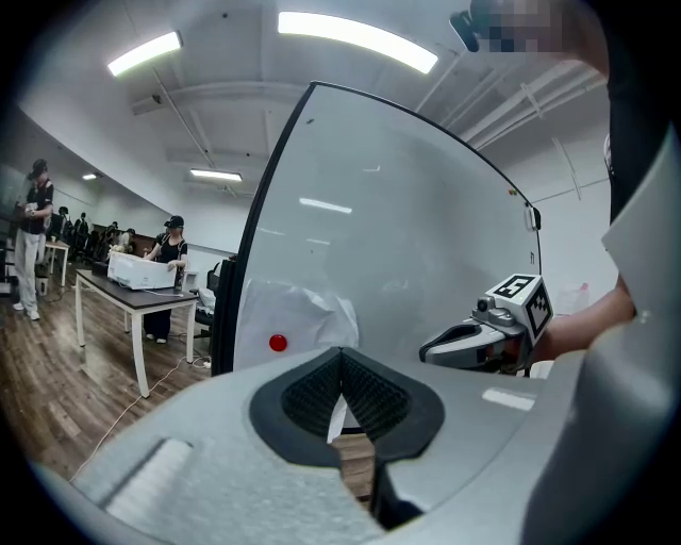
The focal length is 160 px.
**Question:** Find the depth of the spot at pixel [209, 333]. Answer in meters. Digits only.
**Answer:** 1.763

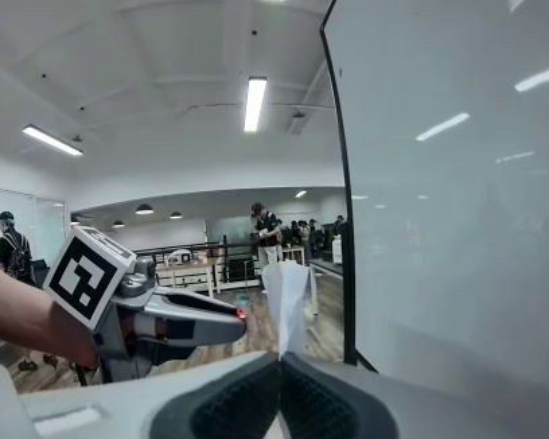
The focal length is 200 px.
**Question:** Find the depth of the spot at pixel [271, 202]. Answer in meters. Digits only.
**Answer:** 5.127

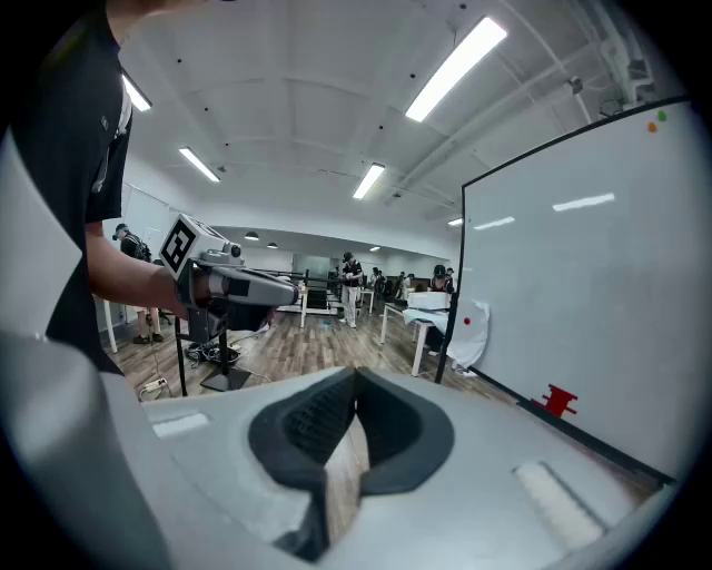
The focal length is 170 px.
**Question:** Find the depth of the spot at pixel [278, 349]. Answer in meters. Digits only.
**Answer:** 2.367

